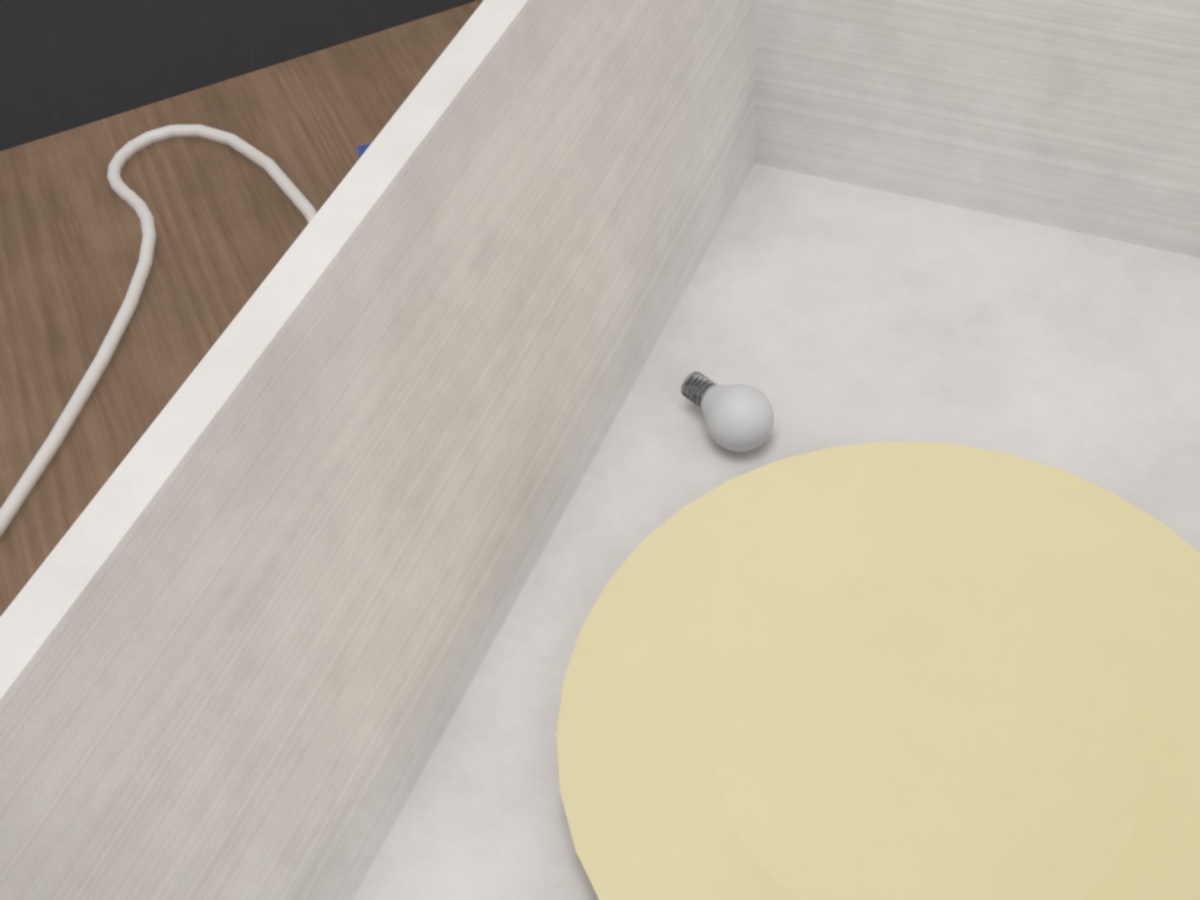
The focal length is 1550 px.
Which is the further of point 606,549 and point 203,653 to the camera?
point 606,549

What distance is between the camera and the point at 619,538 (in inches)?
23.45

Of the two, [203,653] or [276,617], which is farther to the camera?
[276,617]

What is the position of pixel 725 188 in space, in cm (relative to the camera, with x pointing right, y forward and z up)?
(5.6, 69.7, 11.7)

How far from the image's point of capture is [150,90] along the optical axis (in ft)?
2.999

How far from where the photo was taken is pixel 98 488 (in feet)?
2.085

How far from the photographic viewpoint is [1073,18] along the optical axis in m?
0.610

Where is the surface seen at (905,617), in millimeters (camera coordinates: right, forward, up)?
(110, 558, -60)

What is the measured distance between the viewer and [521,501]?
21.96 inches

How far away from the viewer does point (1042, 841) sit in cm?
50.0

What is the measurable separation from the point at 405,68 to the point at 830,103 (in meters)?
0.239

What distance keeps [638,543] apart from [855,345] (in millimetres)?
135

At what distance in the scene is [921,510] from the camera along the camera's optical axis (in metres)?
0.580

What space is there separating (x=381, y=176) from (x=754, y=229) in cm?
32.3

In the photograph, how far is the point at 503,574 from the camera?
22.06 inches

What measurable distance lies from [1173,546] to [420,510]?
0.894 feet

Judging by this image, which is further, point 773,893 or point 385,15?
point 385,15
